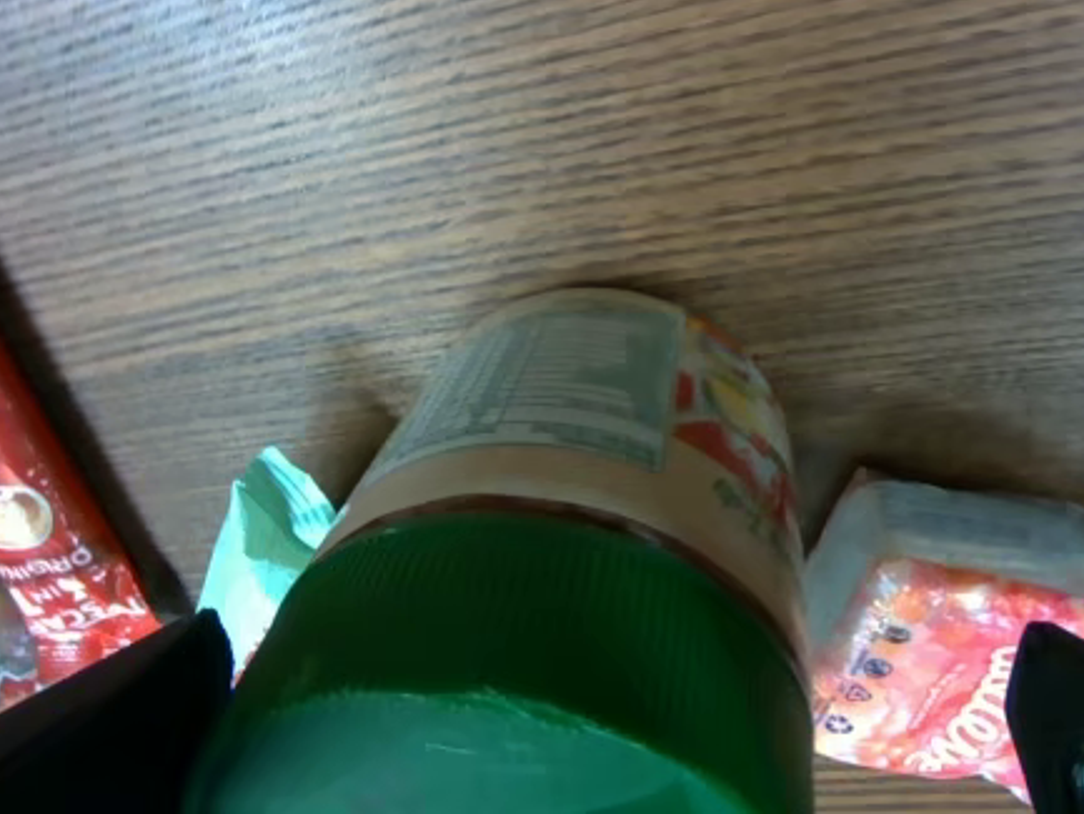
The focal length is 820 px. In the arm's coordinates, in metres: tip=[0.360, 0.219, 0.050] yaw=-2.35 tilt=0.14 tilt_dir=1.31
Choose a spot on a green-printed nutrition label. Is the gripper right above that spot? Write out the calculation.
Green-printed nutrition label: pixel (557, 379)
Spot straight below the gripper: (660, 389)
Error right in the image ≈ -0.012 m
Error up in the image ≈ 0.022 m
Image right, in the arm's axes = (cos(yaw), sin(yaw)) = (cos(-2.35), sin(-2.35)) = (-0.703, -0.711)
Image up, in the arm's axes = (-sin(yaw), cos(yaw)) = (0.711, -0.703)
Move = error right · image right + error up · image up = -0.012 · (-0.703, -0.711) + 0.022 · (0.711, -0.703) = (0.024, -0.007) m
Goal = tip + move = (0.360, 0.219) + (0.024, -0.007) = (0.384, 0.212) m
Length of the move = √(0.024² + (-0.007)²) = 0.025 m
Lined up (within 0.02 m)? 0.025 ≥ 0.02, so no
